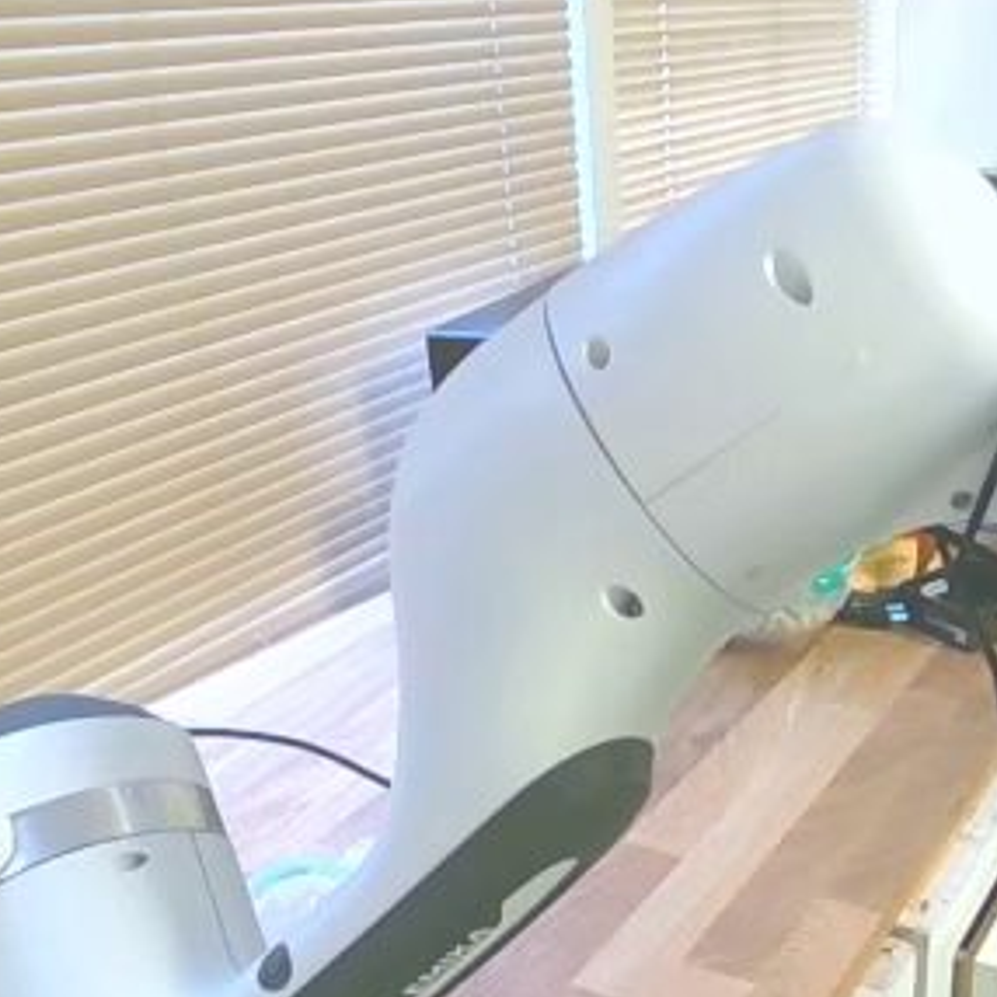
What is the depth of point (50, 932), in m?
0.440
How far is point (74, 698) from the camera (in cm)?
48.5
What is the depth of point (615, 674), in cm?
36.8
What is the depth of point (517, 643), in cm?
35.9
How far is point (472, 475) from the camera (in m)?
0.356
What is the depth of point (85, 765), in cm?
46.2
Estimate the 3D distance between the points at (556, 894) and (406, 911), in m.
0.048
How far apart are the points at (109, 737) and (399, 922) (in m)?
0.148
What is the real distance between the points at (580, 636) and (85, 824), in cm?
19.9
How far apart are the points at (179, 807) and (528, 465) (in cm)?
20.5
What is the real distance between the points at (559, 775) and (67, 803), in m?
0.186
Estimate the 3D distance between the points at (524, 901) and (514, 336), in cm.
15.9
